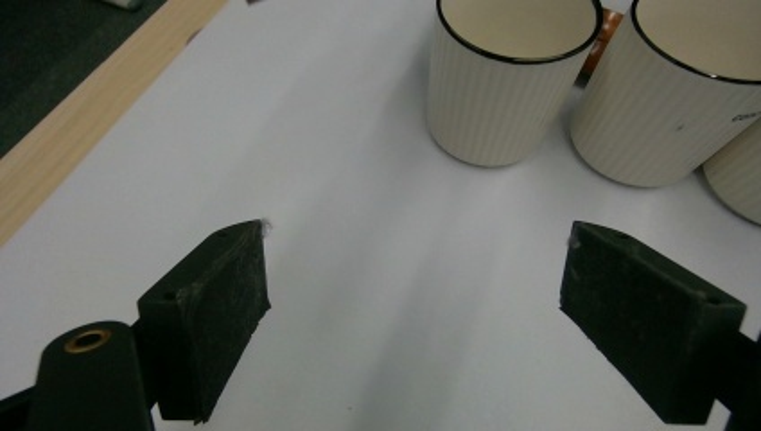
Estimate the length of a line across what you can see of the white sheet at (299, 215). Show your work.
Physical span ≈ 47.4 cm
Edges: (34, 215), (731, 215)
Span in pixels = 731 - 34 = 697 px
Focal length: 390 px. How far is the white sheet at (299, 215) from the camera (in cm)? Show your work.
Depth = focal length * physical span / span in pixels = 390 * 47.4 / 697 = 26.5 cm
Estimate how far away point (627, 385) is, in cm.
20.8
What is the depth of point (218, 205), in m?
0.27
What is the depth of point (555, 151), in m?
0.28
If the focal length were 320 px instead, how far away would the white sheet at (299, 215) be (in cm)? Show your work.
Depth = focal length * physical span / span in pixels = 320 * 47.4 / 697 = 21.8 cm
